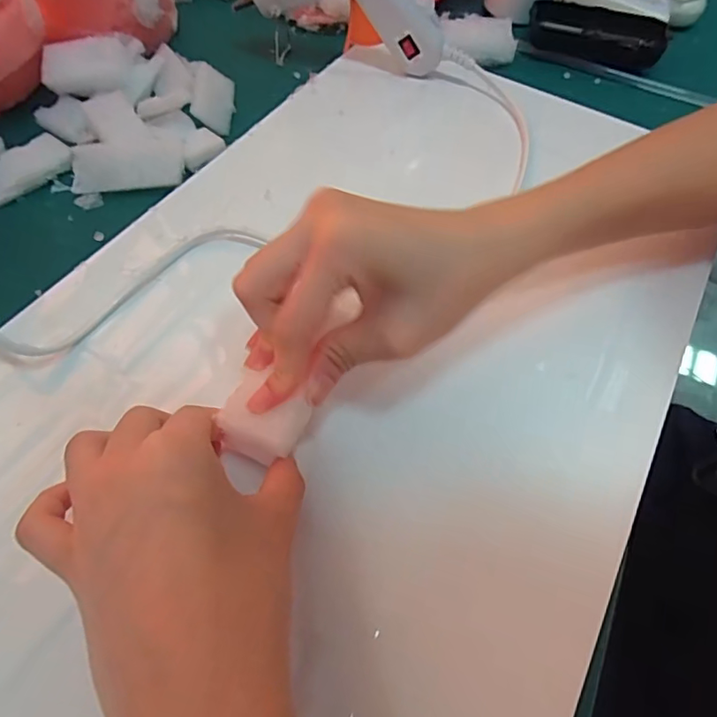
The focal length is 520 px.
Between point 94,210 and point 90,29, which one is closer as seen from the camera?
point 94,210

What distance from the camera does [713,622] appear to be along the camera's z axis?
1.089ft

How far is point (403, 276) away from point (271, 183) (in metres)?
0.17

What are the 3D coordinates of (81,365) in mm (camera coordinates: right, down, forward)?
(-134, 3, 250)

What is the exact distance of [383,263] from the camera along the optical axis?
183 millimetres

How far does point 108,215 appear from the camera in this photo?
31.0cm

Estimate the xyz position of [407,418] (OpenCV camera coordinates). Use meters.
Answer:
(0.023, 0.028, 0.244)

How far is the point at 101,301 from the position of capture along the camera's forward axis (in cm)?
26.7

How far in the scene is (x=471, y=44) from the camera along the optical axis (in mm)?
417

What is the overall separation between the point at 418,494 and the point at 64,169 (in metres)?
0.29

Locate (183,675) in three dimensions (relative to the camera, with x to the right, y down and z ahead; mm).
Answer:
(-42, 75, 123)

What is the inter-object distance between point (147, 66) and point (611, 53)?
36.6cm

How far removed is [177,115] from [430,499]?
0.30 m

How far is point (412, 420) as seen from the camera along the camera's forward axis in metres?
0.24

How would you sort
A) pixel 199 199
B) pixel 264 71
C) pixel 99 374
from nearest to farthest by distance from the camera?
pixel 99 374 → pixel 199 199 → pixel 264 71

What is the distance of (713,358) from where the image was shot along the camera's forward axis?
1.21 metres

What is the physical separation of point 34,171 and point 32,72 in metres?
0.09

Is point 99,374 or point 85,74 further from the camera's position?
point 85,74

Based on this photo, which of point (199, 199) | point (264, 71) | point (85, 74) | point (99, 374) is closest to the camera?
point (99, 374)

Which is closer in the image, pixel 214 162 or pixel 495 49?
pixel 214 162

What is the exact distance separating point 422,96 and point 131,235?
0.777 feet

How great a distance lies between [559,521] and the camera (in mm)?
226

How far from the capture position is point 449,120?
1.208ft
